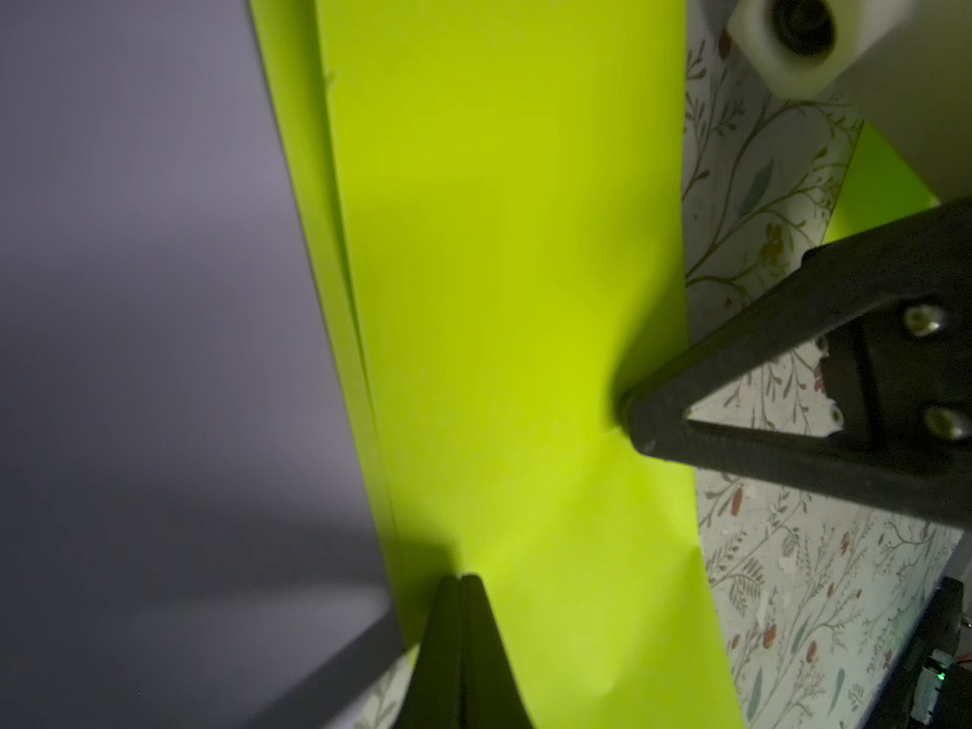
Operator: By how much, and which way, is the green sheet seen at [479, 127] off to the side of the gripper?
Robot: 0.4 centimetres to the right.
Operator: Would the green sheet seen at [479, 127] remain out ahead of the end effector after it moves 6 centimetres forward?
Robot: No.
